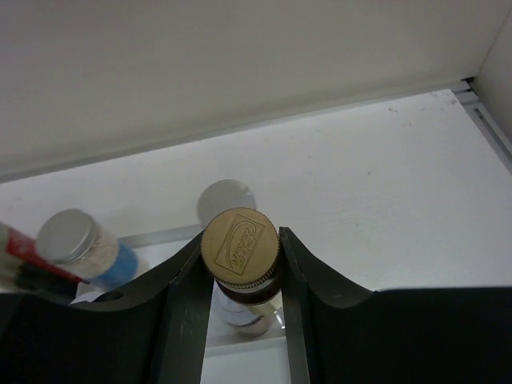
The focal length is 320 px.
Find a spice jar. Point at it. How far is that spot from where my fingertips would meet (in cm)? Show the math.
Where the fingertips would meet: at (246, 235), depth ≈ 14.9 cm
Spice jar: at (72, 242), depth ≈ 31.3 cm
Ahead = object depth − fingertip depth = 31.3 − 14.9 = 16.4 cm
Right of the fingertips ≈ -18.1 cm
Down from the fingertips ≈ 2.8 cm
Total distance = √(ahead² + right² + down²) = √(16.4² + (-18.1)² + 2.8²) = 24.6 cm
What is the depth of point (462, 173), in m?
0.453
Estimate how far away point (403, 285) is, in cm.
38.6
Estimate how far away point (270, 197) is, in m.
0.482
